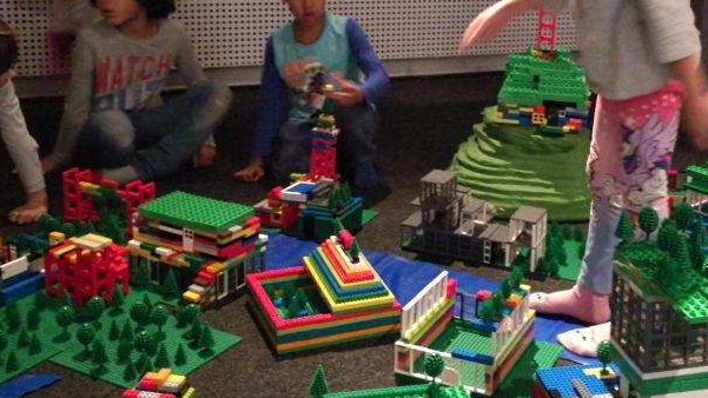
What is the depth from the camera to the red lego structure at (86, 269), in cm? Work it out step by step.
Edge pixels: (43, 269), (128, 269)
Actual size across the view ≈ 23.0 cm
Size in the image = 128 - 43 = 85 px
Focal length ≈ 910 px
Distance = focal length · actual size / size in the image = 910 · 23.0 / 85 = 246.2 cm
